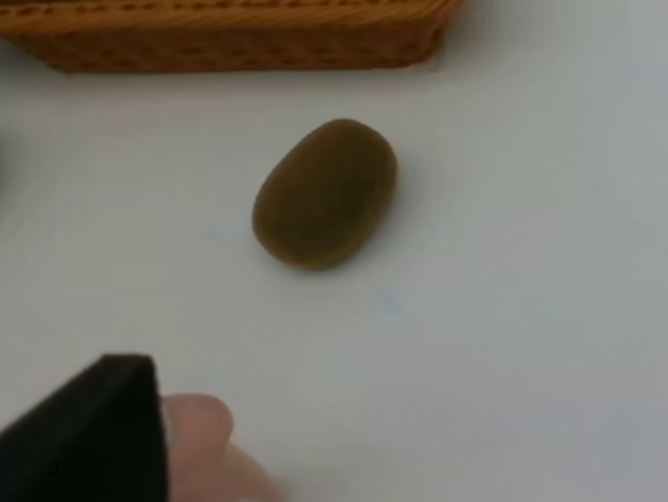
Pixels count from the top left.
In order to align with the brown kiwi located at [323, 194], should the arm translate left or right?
left
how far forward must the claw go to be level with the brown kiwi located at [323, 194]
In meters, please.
0.313 m
